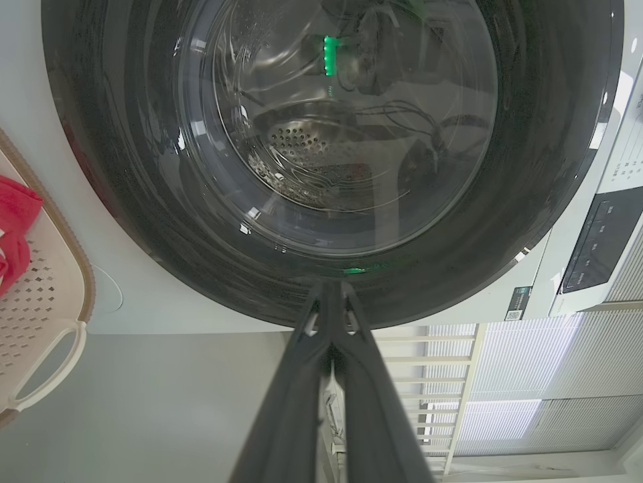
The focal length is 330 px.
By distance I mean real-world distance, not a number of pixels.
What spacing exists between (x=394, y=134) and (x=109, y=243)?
374 millimetres

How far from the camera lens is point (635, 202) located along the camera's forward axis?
362 millimetres

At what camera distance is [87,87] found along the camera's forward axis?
0.930 feet

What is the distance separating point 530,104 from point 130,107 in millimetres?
351

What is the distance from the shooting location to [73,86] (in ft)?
0.930

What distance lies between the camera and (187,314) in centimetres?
49.5

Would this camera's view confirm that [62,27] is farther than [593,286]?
No

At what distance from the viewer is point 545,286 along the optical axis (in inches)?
16.59

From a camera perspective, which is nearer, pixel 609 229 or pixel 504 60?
pixel 504 60

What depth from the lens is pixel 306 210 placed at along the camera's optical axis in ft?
1.290

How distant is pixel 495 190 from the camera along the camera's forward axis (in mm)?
310

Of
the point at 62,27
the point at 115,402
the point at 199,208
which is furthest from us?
the point at 115,402

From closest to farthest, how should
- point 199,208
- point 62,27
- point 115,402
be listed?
point 62,27 < point 199,208 < point 115,402

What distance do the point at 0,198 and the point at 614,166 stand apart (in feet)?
2.063

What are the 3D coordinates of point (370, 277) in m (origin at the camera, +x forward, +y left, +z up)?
(0.379, -0.056, -0.041)

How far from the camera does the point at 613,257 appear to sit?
1.340 feet

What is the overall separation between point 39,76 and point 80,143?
82 millimetres

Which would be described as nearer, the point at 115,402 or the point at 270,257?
the point at 270,257

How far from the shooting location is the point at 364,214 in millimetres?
381

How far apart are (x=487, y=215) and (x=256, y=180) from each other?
25.6cm

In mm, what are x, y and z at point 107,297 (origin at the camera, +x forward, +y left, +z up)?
(490, 308, -80)

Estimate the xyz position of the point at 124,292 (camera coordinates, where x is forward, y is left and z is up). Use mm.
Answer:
(481, 278, -72)

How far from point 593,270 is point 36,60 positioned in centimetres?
67.5
